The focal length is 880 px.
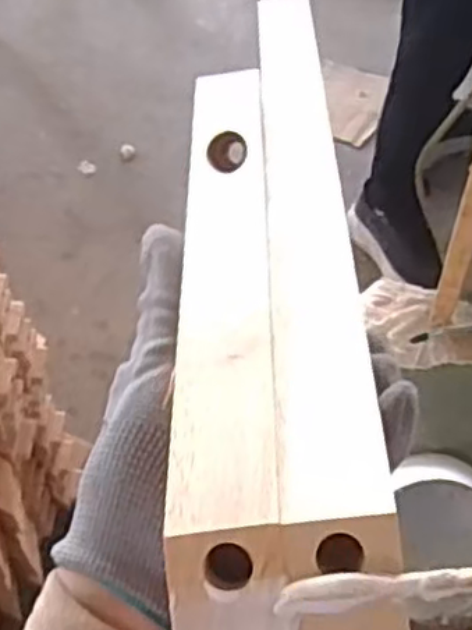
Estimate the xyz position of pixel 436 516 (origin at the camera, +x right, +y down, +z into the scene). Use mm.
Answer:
(116, 116, 498)

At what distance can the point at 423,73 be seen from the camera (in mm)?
1597

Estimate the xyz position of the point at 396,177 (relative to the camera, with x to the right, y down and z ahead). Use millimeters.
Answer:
(312, -264, 1714)

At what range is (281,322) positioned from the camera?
274 millimetres

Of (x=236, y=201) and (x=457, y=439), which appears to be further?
(x=457, y=439)

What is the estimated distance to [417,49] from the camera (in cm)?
159.0

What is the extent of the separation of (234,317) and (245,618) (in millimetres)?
99

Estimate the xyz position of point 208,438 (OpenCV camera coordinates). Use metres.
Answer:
(-0.007, 0.034, 0.239)

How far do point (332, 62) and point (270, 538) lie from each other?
86.94 inches

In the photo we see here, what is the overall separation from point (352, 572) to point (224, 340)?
0.283ft

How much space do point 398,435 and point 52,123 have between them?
1.977 m

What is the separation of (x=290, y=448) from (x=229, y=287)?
7.6 cm

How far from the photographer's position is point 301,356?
26.0 centimetres

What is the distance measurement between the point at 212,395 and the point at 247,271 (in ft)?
0.199

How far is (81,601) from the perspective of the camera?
27.6 cm

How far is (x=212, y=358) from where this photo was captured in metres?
0.263

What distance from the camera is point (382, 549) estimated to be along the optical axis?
0.211m

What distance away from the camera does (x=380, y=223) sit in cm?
178.5

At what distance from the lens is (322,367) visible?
0.836 feet
